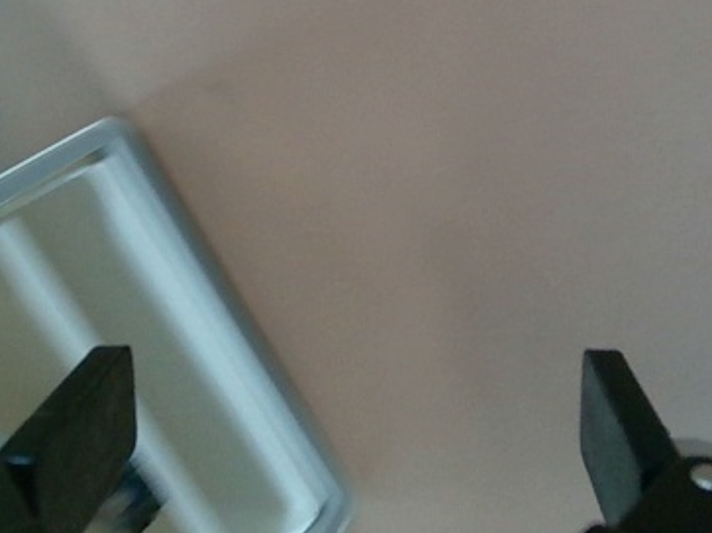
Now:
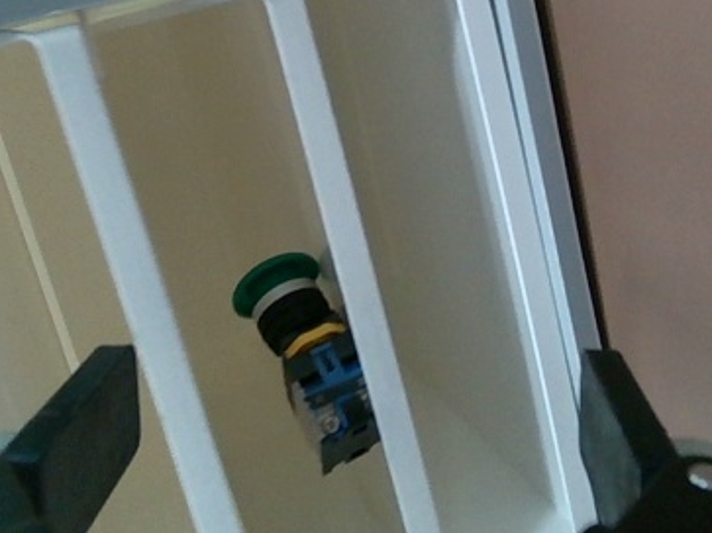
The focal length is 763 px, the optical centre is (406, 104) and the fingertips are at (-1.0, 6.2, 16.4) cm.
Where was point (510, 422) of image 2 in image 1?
[252, 476]
